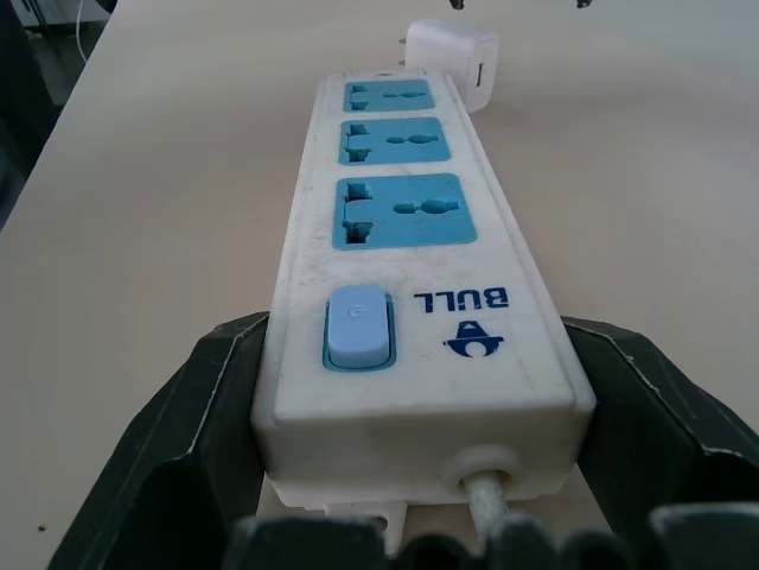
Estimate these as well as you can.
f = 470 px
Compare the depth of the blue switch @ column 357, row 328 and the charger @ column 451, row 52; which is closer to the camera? The blue switch
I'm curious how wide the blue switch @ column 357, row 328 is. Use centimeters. About 1.1 centimeters
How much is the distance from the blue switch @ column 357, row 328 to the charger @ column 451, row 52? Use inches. About 7.3 inches
